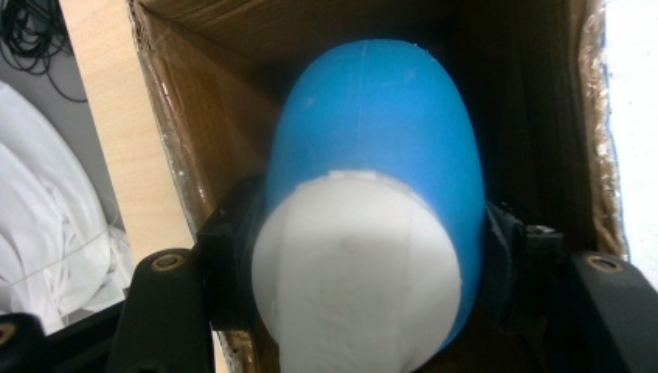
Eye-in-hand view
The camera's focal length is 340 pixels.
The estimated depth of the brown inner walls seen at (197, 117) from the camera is 9.7 centimeters.
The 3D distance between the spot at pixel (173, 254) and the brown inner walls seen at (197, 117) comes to 4.2 centimeters.
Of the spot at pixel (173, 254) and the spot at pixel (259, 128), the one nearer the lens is the spot at pixel (173, 254).
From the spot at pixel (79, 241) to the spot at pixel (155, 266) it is 127.7 centimeters.
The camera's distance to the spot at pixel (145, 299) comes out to 6.2 centimeters.
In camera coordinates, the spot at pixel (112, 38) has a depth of 29.0 centimeters.
